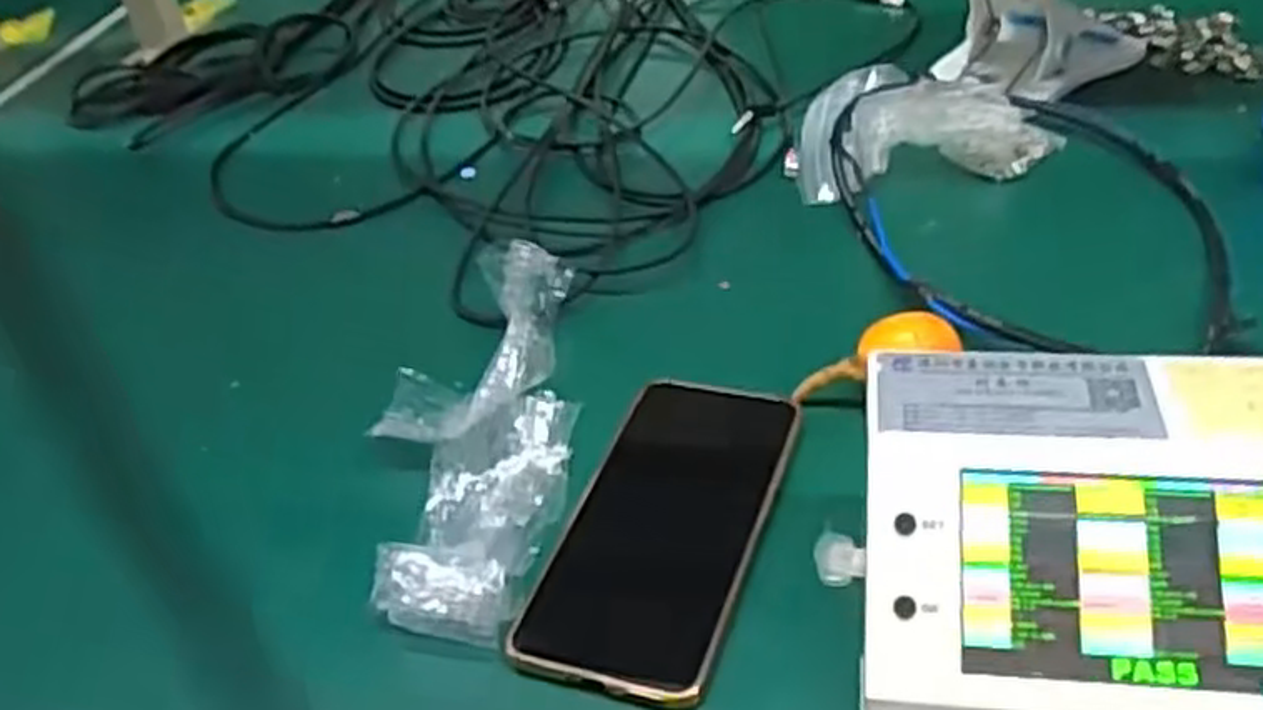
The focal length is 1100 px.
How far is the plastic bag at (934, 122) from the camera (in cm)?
65.7
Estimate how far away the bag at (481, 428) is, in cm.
47.3
